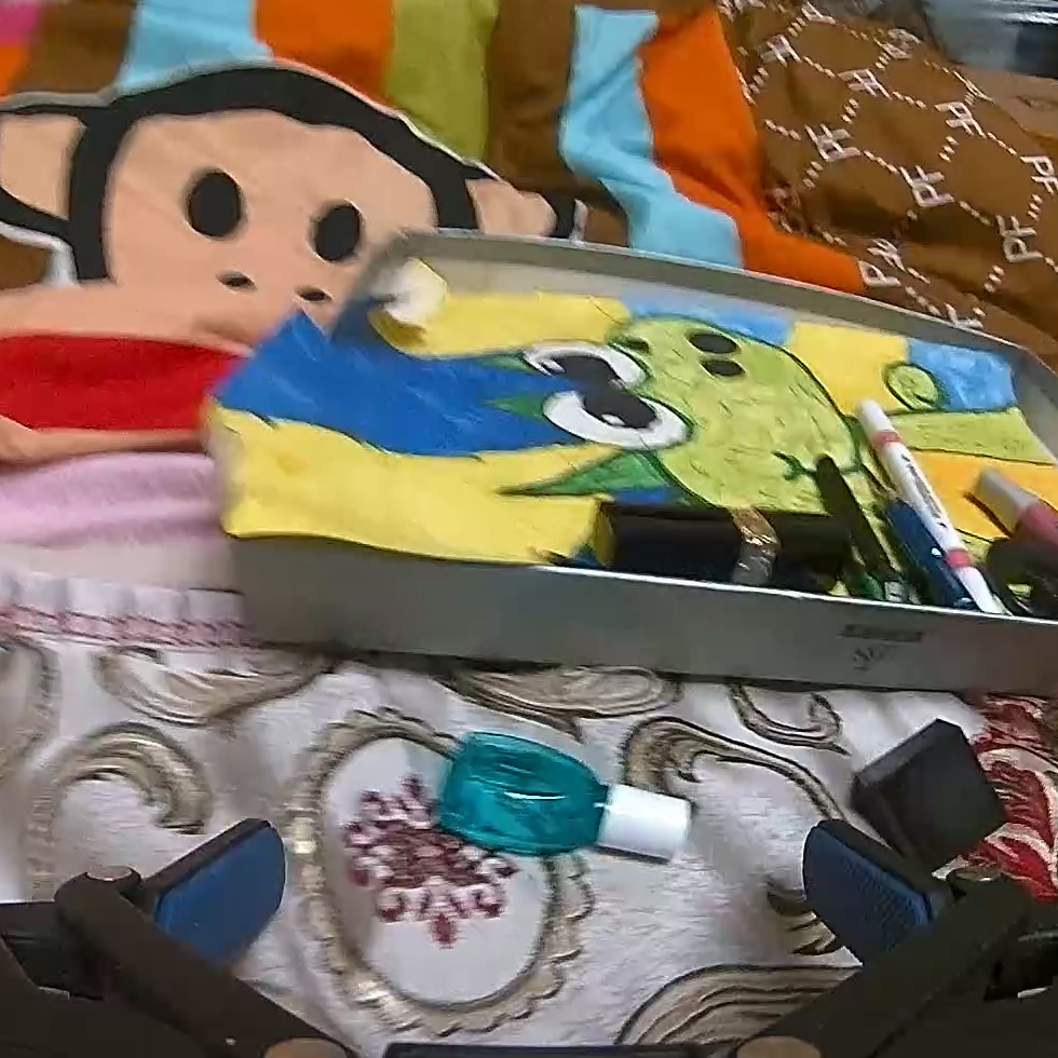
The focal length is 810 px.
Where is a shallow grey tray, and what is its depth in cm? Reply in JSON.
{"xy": [309, 592], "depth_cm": 20.0}
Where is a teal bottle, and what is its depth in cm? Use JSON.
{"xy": [513, 796], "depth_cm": 18.0}
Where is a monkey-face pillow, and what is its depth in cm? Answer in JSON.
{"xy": [207, 206], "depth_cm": 33.4}
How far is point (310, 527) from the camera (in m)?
0.183
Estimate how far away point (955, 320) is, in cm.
42.4
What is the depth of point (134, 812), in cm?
16.5
